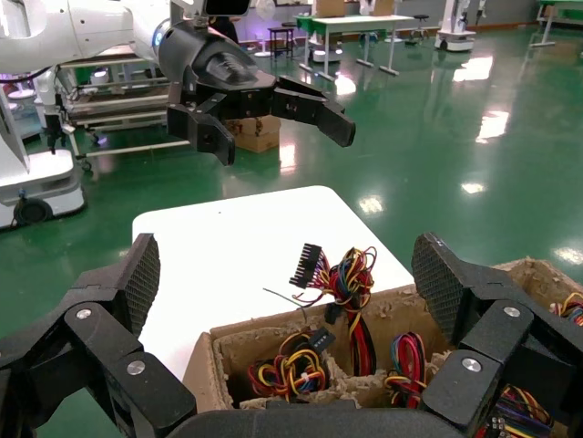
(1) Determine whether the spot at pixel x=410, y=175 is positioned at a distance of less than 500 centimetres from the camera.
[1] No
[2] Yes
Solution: 2
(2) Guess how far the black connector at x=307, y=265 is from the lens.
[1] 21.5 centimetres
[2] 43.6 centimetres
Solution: 2
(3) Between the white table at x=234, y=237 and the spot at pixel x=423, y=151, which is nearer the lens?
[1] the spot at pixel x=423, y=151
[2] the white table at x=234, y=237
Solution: 2
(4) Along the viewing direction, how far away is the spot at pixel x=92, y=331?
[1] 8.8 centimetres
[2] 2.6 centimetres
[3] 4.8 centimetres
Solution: 1
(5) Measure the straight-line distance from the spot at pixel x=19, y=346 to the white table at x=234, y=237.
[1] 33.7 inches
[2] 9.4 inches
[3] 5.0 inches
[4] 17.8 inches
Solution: 1
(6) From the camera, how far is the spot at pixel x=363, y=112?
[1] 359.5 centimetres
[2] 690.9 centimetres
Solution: 1
